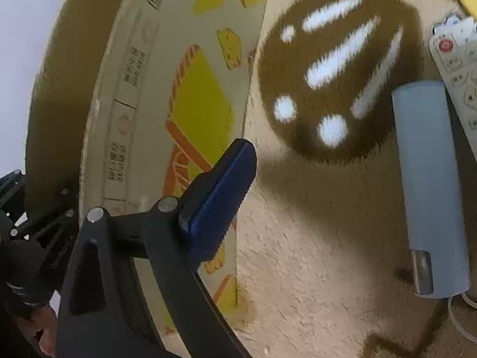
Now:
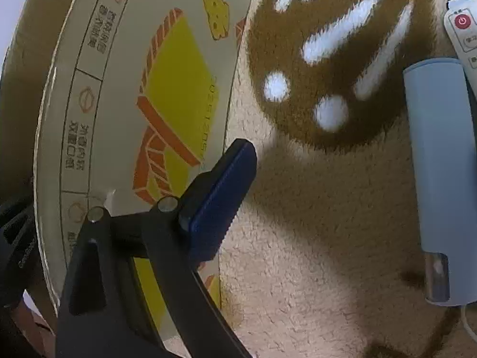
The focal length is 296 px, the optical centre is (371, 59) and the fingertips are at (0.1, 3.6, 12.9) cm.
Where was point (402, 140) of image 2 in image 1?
[394, 153]
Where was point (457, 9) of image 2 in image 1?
[441, 34]
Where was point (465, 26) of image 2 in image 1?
[448, 50]
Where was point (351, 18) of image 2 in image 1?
[348, 46]
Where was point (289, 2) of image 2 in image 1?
[293, 33]
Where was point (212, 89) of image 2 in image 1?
[229, 112]
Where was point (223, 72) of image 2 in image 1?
[237, 97]
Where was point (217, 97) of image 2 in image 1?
[233, 118]
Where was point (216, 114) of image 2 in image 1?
[232, 133]
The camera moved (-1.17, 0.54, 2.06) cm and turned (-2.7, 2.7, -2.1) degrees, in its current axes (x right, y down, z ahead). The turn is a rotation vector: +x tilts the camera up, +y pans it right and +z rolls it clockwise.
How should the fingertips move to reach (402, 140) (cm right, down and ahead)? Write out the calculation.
In image 1: (394, 153)
Lens distortion: small
With the camera's turn undone = (394, 153) rotated by (2.7, -2.7, 2.1) degrees = (377, 138)
Parallax in x = 377 - 402 = -25 px
Pixels from centre = 377 - 371 = 6 px
Depth = (focal length * move right - pixels from centre * move ahead) / parallax = (296 * (-1.17) - 6 * 2.06) / (-25) = (-346.32 - 12.36) / (-25) = -358.68 / (-25) = 14.3 cm
Right of the camera = (x - centre x) * depth / focal length = (402 - 371) * 14.3 / 296 = 1.5 cm
Down from the camera = (y - centre y) * depth / focal length = (140 - 59) * 14.3 / 296 = 3.9 cm
Offset = (right, down, depth) - fingertips = (1.5, 3.9, 14.3) - (0.1, 3.6, 12.9) = (1.4, 0.3, 1.4) cm
Would closing now pinch that exact spot? maybe
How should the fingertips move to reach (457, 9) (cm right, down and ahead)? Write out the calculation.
In image 1: (441, 34)
Lens distortion: too large to triangulate
Depth ~ 14.5 cm
Right of the camera ~ 4.4 cm
Down from the camera ~ -2.5 cm
Offset = (right, down, depth) - fingertips = (4.4, -2.5, 14.5) - (0.1, 3.6, 12.9) = (4.3, -6.1, 1.6) cm
Would closing now pinch that exact spot? no
